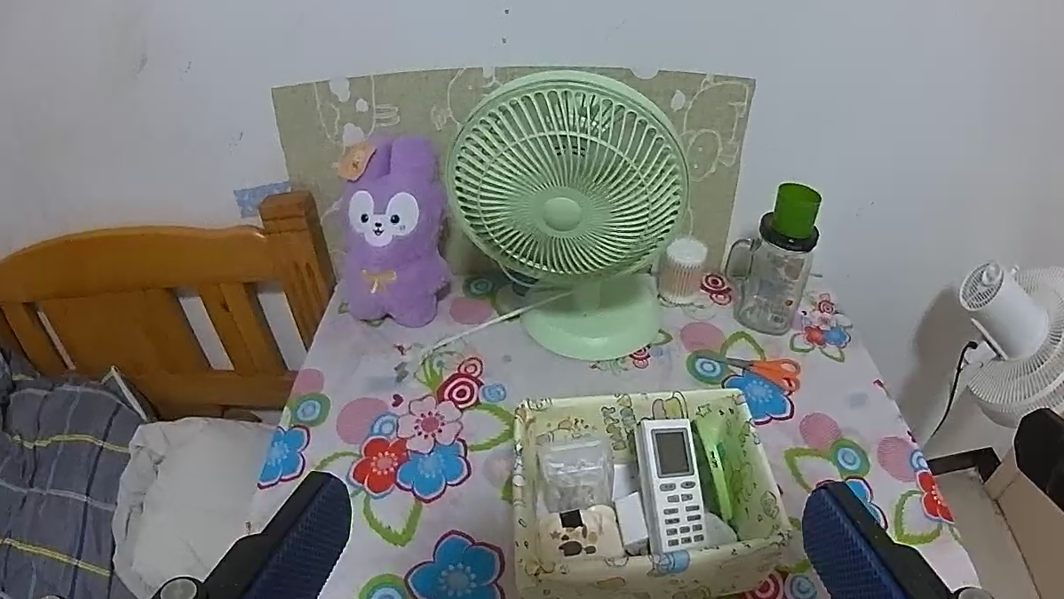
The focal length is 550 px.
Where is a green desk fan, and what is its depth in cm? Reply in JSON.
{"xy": [564, 171], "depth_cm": 42.9}
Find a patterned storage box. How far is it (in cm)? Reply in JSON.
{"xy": [682, 576], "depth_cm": 35.2}
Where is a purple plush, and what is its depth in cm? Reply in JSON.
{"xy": [396, 271], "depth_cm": 61.9}
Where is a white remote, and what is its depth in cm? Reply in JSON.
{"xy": [672, 496], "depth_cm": 40.7}
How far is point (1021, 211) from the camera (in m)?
0.727
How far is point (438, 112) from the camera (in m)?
0.607
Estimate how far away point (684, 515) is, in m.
0.402
